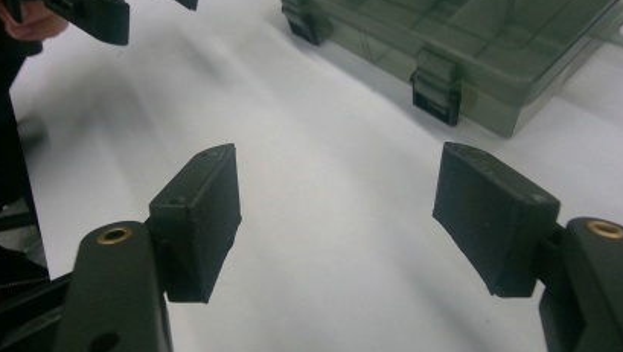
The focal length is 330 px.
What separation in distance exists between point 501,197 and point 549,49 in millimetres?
89

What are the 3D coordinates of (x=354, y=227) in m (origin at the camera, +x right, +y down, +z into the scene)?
(0.022, 0.027, 0.170)

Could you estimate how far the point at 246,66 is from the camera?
10.14 inches

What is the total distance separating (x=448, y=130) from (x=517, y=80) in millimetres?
51

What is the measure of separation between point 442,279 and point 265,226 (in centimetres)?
9.6

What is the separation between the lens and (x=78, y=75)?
351 millimetres

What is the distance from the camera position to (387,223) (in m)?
0.165

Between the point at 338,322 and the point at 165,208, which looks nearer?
the point at 165,208

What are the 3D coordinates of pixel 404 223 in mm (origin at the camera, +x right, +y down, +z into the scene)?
(45, 23, 162)

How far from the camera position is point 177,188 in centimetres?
7.7

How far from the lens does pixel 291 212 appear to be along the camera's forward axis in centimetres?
18.6

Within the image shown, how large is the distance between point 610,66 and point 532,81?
2.92 inches

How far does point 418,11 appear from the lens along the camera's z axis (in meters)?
0.160

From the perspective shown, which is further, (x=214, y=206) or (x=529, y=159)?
(x=529, y=159)

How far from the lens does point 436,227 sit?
0.155m

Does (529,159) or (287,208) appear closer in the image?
(529,159)

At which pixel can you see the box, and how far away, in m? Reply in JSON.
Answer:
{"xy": [480, 52], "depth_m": 0.137}

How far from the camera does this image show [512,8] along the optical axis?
0.177 meters
